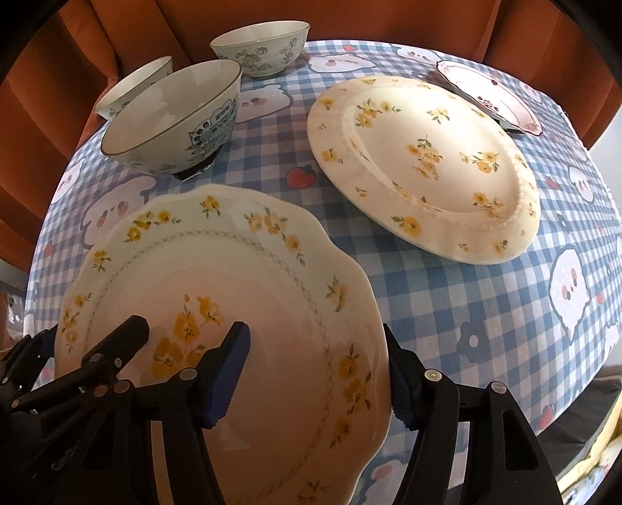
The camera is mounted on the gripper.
### What distance separates pixel (217, 363) from the camera?
~0.080 meters

### Depth to pixel (303, 121), please.
~0.202 meters

### what depth is pixel (314, 78) at
~0.235 meters

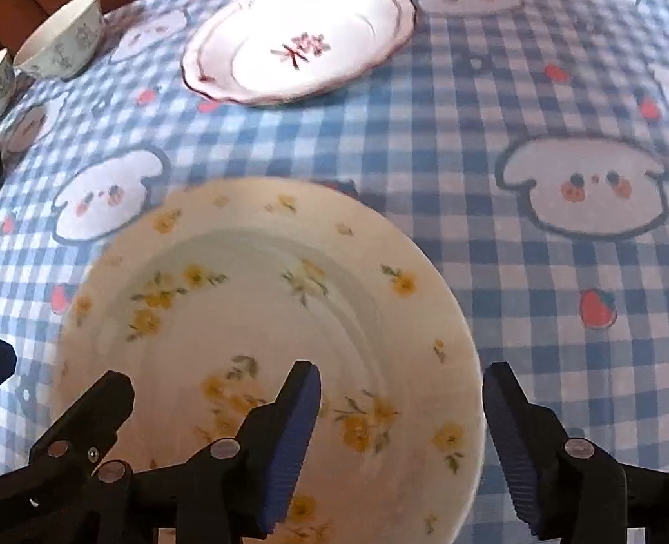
### What distance separates pixel (448, 115) from the camera?
~0.237 meters

### Depth to pixel (198, 397), please.
~0.179 meters

### what depth is pixel (106, 477) at
~0.070 meters

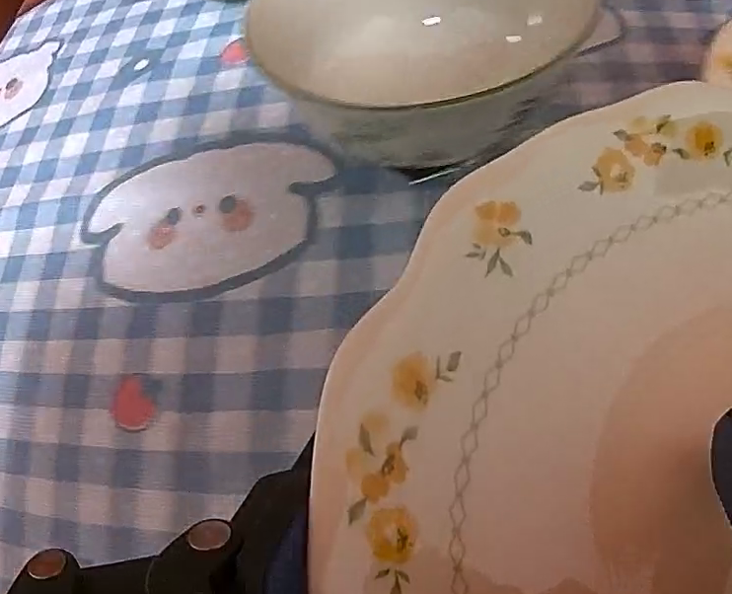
### What distance separates pixel (441, 22) from the camera?
~0.236 meters

### Depth to pixel (394, 308), please.
~0.107 meters

### what depth is pixel (387, 129) at
~0.177 meters

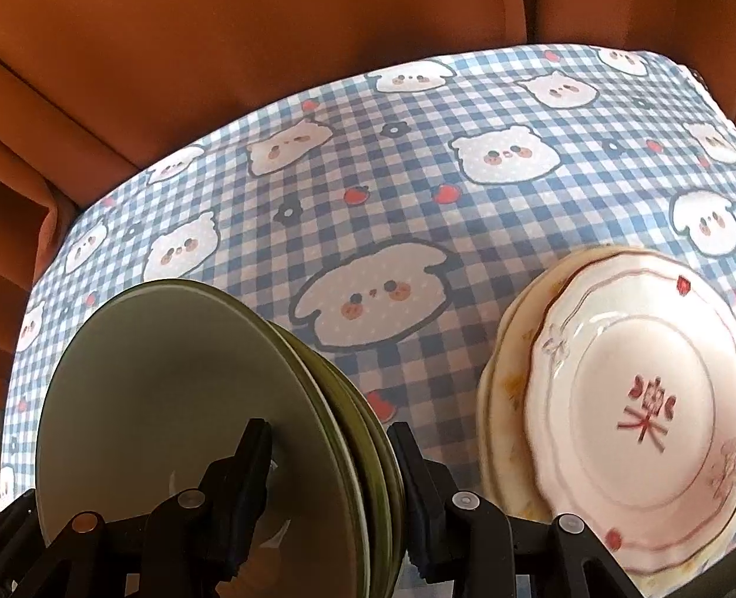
### What distance separates pixel (292, 165) from the camera?
~0.362 meters

### Depth to pixel (509, 63), please.
~0.379 meters

### what depth is pixel (507, 202) at
~0.280 meters

